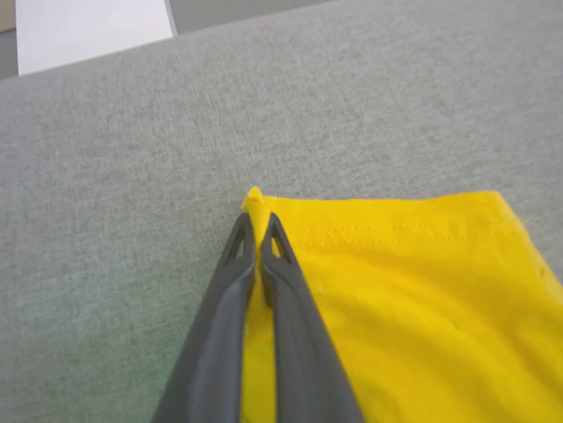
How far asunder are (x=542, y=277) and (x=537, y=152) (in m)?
0.053

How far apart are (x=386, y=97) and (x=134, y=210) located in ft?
0.383

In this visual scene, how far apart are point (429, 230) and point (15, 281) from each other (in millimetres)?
161

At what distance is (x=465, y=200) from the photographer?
0.399ft

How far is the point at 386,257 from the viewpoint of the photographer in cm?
11.3

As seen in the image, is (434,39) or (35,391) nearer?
(35,391)

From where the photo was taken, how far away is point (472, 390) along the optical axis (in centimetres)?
10.3

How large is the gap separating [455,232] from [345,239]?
0.044m

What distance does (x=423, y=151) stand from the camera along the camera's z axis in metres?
0.124

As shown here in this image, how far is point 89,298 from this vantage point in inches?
3.84

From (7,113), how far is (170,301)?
11.6 centimetres

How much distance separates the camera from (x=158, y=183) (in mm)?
109

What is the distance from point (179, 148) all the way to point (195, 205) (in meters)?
0.026

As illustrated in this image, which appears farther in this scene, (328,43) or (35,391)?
(328,43)

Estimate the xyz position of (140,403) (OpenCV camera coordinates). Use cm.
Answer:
(-4.8, 6.6, 9.3)

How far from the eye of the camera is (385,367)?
4.05 inches

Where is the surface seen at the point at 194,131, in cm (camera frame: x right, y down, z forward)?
(-3.7, -3.4, 11.6)

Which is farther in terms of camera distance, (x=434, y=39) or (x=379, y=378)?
(x=434, y=39)

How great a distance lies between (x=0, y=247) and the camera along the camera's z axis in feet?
0.322

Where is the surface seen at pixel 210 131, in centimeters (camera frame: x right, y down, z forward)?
(-3.0, -3.4, 11.7)

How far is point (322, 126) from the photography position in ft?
0.401
